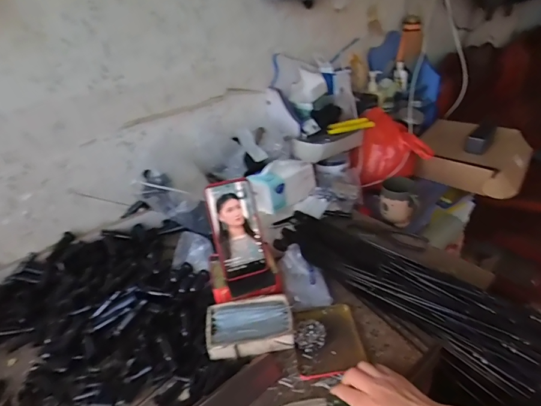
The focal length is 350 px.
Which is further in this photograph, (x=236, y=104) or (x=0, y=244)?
(x=236, y=104)

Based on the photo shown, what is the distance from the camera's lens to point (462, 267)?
66.1 cm

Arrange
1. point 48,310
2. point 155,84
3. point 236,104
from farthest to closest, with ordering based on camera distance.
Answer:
point 236,104, point 155,84, point 48,310

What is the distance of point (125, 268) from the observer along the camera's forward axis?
28.88 inches

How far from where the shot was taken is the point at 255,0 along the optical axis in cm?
87.5

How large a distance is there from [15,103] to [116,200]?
0.26 meters

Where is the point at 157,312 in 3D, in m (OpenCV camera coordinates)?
(-0.185, 0.180, 0.599)

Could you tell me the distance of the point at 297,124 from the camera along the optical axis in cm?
93.7

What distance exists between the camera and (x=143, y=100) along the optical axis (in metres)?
0.80

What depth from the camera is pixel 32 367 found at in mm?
572

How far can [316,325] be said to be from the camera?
555mm

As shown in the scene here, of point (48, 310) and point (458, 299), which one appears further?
point (48, 310)

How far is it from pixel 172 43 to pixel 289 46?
33.4cm

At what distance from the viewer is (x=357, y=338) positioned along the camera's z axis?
542 mm

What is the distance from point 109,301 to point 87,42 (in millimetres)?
482

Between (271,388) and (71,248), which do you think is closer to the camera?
(271,388)

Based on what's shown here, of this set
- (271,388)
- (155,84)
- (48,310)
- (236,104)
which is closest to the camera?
(271,388)

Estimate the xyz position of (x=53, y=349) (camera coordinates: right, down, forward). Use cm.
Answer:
(-33.3, 22.7, 57.8)

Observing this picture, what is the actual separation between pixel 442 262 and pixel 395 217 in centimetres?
21.1

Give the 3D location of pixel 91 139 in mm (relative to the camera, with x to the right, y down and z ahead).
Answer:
(-366, -132, 762)

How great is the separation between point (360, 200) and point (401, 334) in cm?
41.8

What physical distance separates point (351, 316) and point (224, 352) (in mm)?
210

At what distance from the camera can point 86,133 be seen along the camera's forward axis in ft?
2.47
